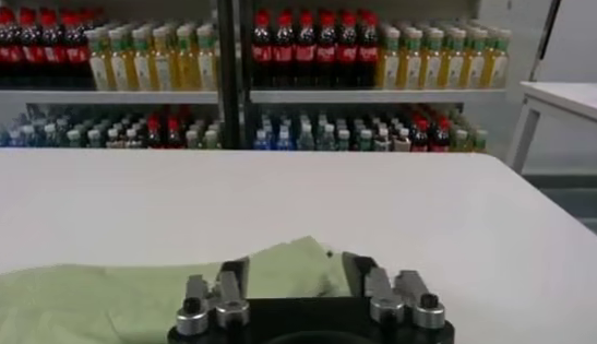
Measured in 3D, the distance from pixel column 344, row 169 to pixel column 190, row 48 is 91.4 cm.
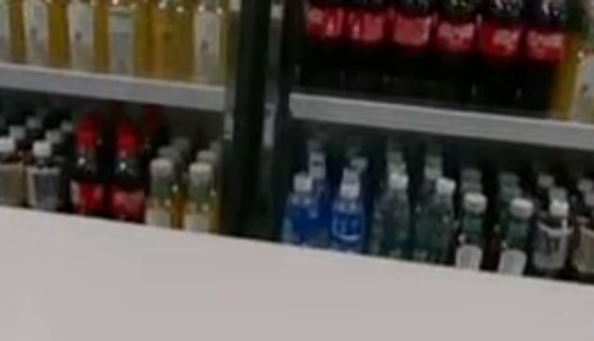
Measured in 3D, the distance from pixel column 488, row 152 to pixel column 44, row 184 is 84.3 cm.
